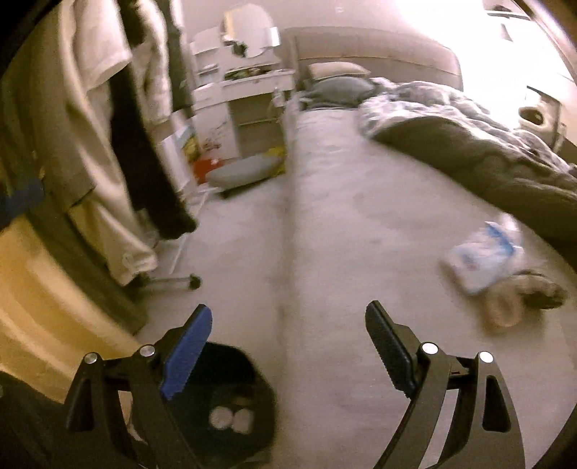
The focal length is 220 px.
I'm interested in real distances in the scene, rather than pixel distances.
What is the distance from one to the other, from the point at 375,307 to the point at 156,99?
995 mm

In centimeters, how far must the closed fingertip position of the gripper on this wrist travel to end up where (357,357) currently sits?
7.8

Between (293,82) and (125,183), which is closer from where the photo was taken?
(125,183)

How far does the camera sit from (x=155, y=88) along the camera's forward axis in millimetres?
594

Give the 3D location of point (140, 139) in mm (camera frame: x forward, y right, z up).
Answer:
(387, -343, 241)

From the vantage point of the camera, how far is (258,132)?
1563mm

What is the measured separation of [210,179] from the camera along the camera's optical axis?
1.250m

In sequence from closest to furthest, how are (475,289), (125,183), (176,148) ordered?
(475,289) < (125,183) < (176,148)

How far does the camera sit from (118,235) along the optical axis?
1.333ft

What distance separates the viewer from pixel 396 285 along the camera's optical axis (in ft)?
0.626

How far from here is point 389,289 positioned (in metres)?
0.189

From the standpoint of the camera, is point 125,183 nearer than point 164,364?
No

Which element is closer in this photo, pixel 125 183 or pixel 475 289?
pixel 475 289

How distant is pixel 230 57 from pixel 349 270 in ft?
6.059

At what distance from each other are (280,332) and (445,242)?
527 millimetres

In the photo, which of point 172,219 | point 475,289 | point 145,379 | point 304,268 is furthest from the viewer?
point 172,219

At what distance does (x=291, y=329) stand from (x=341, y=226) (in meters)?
0.141

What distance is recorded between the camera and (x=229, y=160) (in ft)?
5.067

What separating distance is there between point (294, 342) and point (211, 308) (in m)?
0.598

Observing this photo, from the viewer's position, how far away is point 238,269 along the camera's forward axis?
830 millimetres

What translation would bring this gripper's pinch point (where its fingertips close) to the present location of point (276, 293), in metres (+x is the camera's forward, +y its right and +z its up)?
(0.595, -0.038, -0.132)

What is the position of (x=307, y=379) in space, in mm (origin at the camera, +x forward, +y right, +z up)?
(156, 16, -112)

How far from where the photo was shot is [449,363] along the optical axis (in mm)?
56

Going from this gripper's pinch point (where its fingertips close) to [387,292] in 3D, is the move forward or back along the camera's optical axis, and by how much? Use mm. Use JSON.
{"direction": "forward", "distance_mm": 59}

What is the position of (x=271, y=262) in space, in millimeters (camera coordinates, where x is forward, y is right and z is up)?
(832, -61, -74)

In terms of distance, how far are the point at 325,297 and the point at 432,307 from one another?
104mm

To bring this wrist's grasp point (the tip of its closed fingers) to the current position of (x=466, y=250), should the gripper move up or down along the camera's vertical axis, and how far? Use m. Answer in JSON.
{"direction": "up", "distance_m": 0.029}
